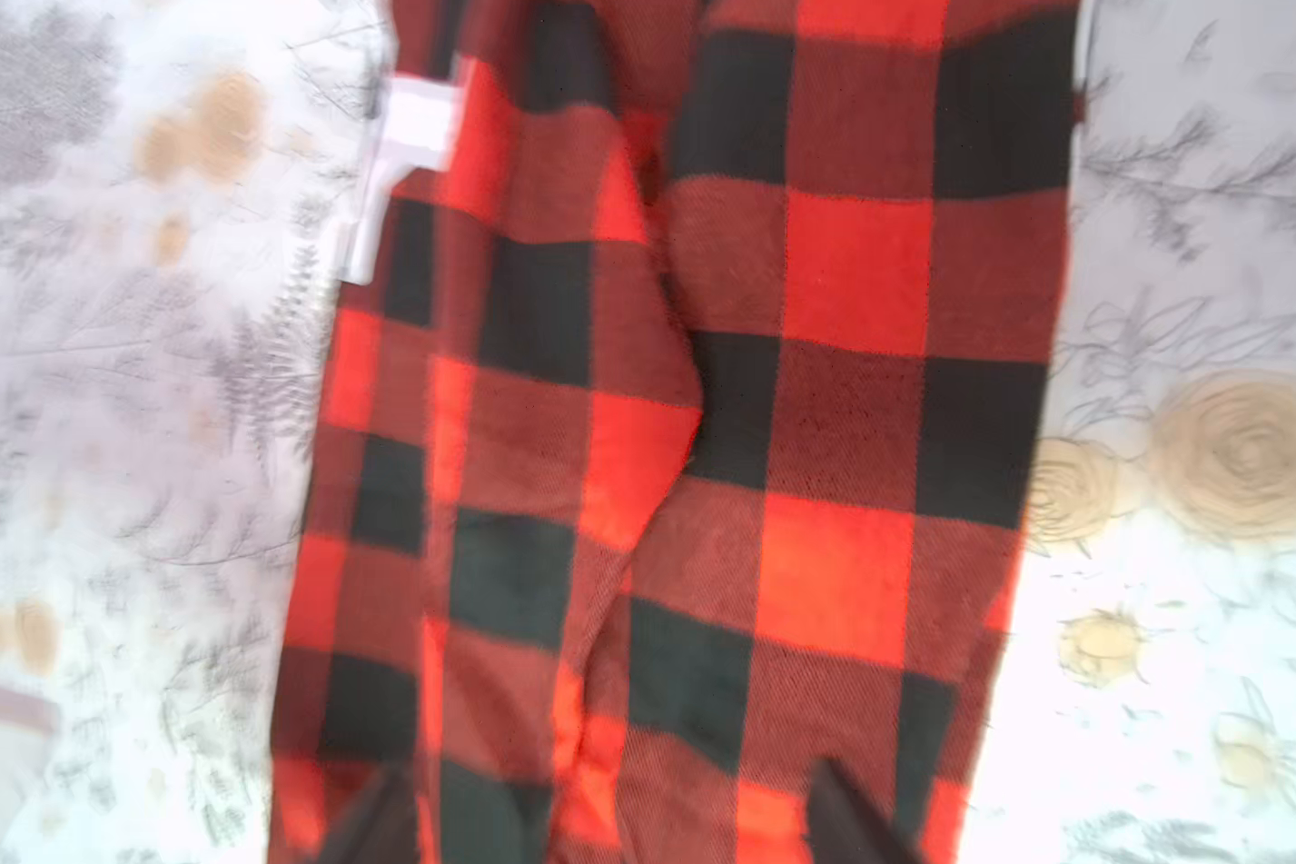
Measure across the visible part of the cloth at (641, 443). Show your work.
Physical span ≈ 23.4 cm
Endpoints: (324, 393), (1022, 504)
Span in pixels = sqrt((1022 - 324)^2 + (504 - 393)^2) = 707 px
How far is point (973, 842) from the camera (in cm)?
17.3
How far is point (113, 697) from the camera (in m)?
0.30
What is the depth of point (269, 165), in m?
0.26
